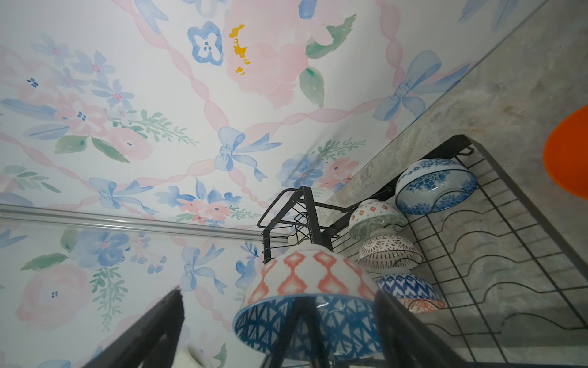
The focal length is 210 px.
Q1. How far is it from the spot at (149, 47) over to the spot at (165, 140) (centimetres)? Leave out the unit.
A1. 19.3

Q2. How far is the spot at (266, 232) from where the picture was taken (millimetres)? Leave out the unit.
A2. 523

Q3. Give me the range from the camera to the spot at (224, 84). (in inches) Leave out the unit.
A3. 15.4

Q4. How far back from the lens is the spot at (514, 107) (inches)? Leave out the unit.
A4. 12.8

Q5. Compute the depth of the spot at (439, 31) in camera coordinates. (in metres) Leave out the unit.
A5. 0.349

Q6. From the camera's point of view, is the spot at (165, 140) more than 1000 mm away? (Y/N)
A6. N

